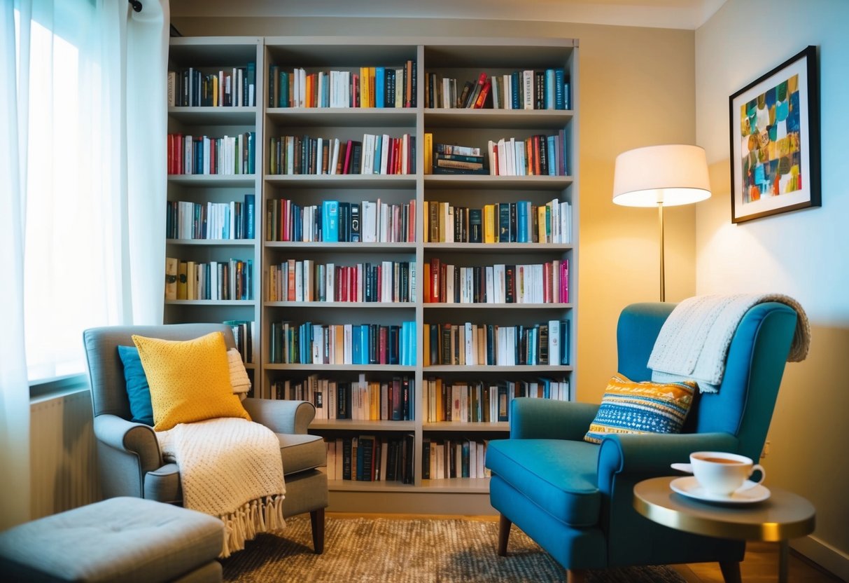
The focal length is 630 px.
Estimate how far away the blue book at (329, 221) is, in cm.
322.7
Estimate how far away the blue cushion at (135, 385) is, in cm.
248.4
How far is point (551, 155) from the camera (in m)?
3.264
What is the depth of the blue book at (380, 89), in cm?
324.2
